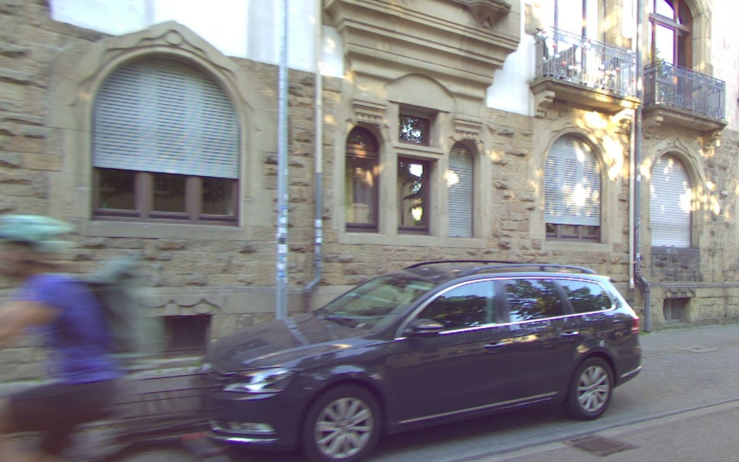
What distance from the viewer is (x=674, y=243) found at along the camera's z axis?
11.9m

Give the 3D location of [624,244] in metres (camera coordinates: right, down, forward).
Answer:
(5.43, 0.28, 11.06)

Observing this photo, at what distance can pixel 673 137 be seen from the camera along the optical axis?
11.9 m

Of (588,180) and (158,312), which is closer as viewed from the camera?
(158,312)

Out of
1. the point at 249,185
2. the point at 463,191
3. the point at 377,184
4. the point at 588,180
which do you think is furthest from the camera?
the point at 588,180

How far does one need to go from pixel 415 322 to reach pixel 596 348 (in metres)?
2.51

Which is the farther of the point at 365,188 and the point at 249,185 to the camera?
the point at 365,188

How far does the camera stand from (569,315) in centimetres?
509

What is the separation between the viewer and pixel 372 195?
28.9 ft

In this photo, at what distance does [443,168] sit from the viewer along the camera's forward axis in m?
9.11

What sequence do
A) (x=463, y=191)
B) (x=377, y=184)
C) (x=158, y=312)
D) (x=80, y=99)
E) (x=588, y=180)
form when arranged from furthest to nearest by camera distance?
(x=588, y=180) > (x=463, y=191) > (x=377, y=184) > (x=80, y=99) > (x=158, y=312)

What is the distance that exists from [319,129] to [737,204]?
11.8 meters

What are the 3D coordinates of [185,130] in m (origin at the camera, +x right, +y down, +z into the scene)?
(-2.43, -1.28, 7.46)

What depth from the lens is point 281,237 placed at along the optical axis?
7546mm

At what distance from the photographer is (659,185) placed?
475 inches

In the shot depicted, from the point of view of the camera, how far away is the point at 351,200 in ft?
30.1

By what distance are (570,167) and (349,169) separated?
15.5 feet

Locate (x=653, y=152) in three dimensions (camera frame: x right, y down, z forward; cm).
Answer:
(636, -168, 1166)

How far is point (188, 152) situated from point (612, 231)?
27.3 feet

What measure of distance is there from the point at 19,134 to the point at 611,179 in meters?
10.0

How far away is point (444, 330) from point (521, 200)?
602 centimetres

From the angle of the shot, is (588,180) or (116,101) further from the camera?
(588,180)

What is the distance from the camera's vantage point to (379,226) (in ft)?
28.2
